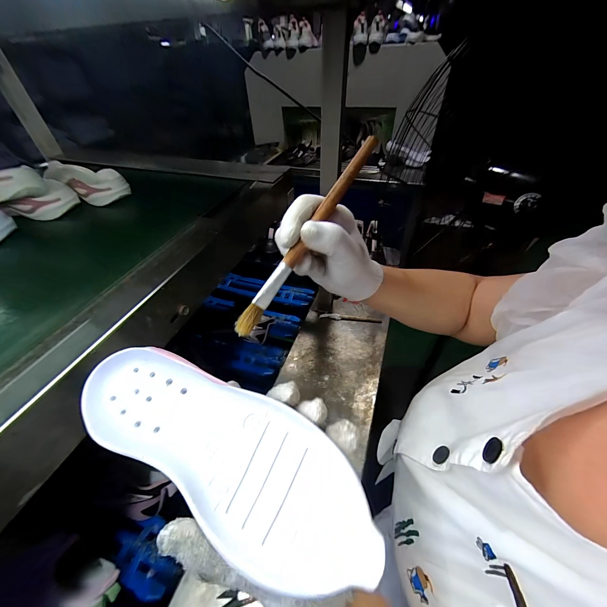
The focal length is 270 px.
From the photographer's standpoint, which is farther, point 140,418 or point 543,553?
point 140,418

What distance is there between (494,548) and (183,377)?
0.244 meters

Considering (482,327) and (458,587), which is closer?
(458,587)

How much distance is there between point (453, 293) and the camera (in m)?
0.336

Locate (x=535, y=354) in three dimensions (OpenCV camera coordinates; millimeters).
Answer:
(190, 42, 220)

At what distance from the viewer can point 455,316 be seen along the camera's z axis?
13.90 inches

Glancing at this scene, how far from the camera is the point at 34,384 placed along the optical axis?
0.238m

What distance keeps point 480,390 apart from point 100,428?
316mm

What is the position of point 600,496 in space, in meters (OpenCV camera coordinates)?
(0.152, 0.099, 0.138)

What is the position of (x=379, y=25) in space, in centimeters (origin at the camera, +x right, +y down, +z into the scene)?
(42.3, -153.7, 148.5)

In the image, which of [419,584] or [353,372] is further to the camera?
[353,372]

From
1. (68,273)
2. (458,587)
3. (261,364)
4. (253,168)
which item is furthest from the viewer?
(261,364)

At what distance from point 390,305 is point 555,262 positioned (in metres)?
0.147

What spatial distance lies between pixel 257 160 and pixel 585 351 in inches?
96.70

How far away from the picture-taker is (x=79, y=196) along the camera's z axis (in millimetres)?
523

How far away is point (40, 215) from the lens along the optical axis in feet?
1.597

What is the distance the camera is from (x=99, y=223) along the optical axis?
1.797 ft

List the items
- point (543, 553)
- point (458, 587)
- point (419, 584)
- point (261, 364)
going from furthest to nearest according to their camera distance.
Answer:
point (261, 364)
point (419, 584)
point (458, 587)
point (543, 553)

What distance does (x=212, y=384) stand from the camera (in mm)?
225

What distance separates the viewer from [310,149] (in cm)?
210.0

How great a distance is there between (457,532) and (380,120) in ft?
7.483

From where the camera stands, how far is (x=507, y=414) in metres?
0.207

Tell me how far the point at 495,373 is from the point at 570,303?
3.20 inches
